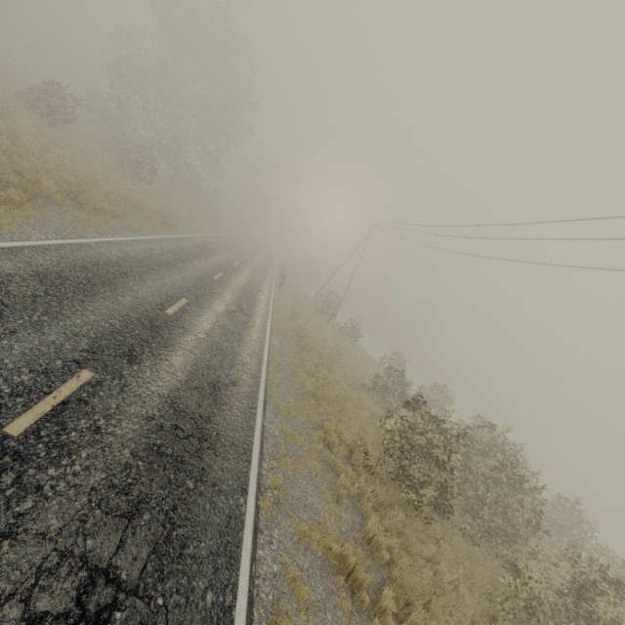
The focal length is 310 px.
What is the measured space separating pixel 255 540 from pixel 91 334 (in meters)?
5.08

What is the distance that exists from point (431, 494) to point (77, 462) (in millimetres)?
8519

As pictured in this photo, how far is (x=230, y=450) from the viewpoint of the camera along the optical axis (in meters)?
6.41

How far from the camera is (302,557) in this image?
18.4ft

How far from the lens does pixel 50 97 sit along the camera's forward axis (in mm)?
22000

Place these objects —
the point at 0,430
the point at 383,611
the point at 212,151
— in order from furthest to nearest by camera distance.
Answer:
the point at 212,151 > the point at 383,611 > the point at 0,430

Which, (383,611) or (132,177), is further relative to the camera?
(132,177)

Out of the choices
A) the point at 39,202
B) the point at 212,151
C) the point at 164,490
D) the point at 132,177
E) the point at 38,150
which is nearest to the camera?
the point at 164,490

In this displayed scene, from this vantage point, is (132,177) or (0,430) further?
(132,177)

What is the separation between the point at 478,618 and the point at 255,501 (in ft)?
19.8

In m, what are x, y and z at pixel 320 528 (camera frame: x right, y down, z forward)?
(0.17, 4.36, 6.30)

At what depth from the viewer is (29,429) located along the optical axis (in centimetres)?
410

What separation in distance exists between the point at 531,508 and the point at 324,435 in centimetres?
692

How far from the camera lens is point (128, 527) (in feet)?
12.9

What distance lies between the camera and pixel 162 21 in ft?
96.7

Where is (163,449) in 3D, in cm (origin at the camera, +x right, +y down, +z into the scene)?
(-251, 231, 526)

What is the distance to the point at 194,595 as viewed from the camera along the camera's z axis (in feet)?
12.6

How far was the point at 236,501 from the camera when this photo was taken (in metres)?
5.46

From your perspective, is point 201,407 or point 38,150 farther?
point 38,150

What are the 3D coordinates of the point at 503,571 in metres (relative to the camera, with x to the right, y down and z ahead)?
(6.22, 8.45, 10.19)
